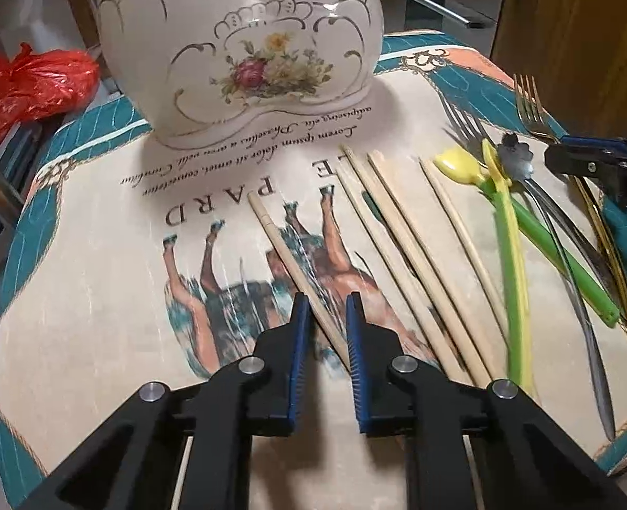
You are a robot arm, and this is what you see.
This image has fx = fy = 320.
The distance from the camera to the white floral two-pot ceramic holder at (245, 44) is 5 inches.
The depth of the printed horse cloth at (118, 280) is 6 inches.
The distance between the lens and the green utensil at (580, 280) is 5 inches.
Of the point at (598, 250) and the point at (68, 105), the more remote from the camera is the point at (68, 105).
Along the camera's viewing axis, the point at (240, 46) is 5 inches out.
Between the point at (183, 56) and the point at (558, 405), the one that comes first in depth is the point at (558, 405).
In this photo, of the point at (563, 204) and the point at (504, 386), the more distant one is the point at (563, 204).
